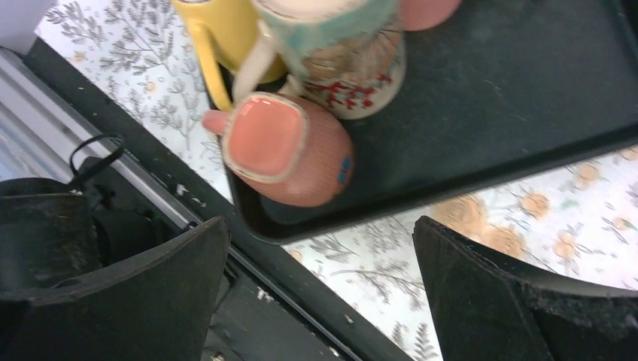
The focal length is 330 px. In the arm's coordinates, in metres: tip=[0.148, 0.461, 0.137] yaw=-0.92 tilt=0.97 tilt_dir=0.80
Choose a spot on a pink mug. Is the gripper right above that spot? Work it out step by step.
Pink mug: pixel (287, 143)
Spot straight below the gripper: (351, 218)
Error right in the picture ~ -0.024 m
Error up in the picture ~ 0.043 m
Picture right, in the arm's axes = (cos(yaw), sin(yaw)) = (cos(-0.92), sin(-0.92)) = (0.606, -0.796)
Picture up, in the arm's axes = (-sin(yaw), cos(yaw)) = (0.796, 0.606)
Move = error right * picture right + error up * picture up = -0.024 * (0.606, -0.796) + 0.043 * (0.796, 0.606) = (0.020, 0.045) m
Goal = tip + move = (0.148, 0.461) + (0.020, 0.045) = (0.168, 0.506) m
Distance to move = sqrt(0.020**2 + 0.045**2) = 0.049 m
Lined up (within 0.02 m)? 0.049 >= 0.02, so no
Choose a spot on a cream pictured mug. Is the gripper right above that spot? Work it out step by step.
Cream pictured mug: pixel (335, 37)
Spot straight below the gripper: (351, 218)
Error right in the picture ~ 0.008 m (measured in the arm's xy plane; from this camera angle, the point appears left of the landing spot)
Error up in the picture ~ 0.091 m
Picture right, in the arm's axes = (cos(yaw), sin(yaw)) = (cos(-0.92), sin(-0.92)) = (0.606, -0.796)
Picture up, in the arm's axes = (-sin(yaw), cos(yaw)) = (0.796, 0.606)
Move = error right * picture right + error up * picture up = 0.008 * (0.606, -0.796) + 0.091 * (0.796, 0.606) = (0.077, 0.049) m
Goal = tip + move = (0.148, 0.461) + (0.077, 0.049) = (0.225, 0.510) m
Distance to move = sqrt(0.077**2 + 0.049**2) = 0.091 m
Lined up (within 0.02 m)? 0.091 >= 0.02, so no
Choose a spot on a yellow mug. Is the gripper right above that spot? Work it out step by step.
Yellow mug: pixel (220, 20)
Spot straight below the gripper: (351, 218)
Error right in the picture ~ -0.074 m
Error up in the picture ~ 0.129 m
Picture right, in the arm's axes = (cos(yaw), sin(yaw)) = (cos(-0.92), sin(-0.92)) = (0.606, -0.796)
Picture up, in the arm's axes = (-sin(yaw), cos(yaw)) = (0.796, 0.606)
Move = error right * picture right + error up * picture up = -0.074 * (0.606, -0.796) + 0.129 * (0.796, 0.606) = (0.058, 0.137) m
Goal = tip + move = (0.148, 0.461) + (0.058, 0.137) = (0.206, 0.598) m
Distance to move = sqrt(0.058**2 + 0.137**2) = 0.149 m
Lined up (within 0.02 m)? 0.149 >= 0.02, so no
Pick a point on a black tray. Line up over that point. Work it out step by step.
Black tray: pixel (514, 104)
Spot straight below the gripper: (351, 218)
Error right in the picture ~ 0.128 m
Error up in the picture ~ 0.087 m
Picture right, in the arm's axes = (cos(yaw), sin(yaw)) = (cos(-0.92), sin(-0.92)) = (0.606, -0.796)
Picture up, in the arm's axes = (-sin(yaw), cos(yaw)) = (0.796, 0.606)
Move = error right * picture right + error up * picture up = 0.128 * (0.606, -0.796) + 0.087 * (0.796, 0.606) = (0.147, -0.049) m
Goal = tip + move = (0.148, 0.461) + (0.147, -0.049) = (0.295, 0.412) m
Distance to move = sqrt(0.147**2 + (-0.049)**2) = 0.155 m
Lined up before moving (within 0.02 m)? 0.155 >= 0.02, so no
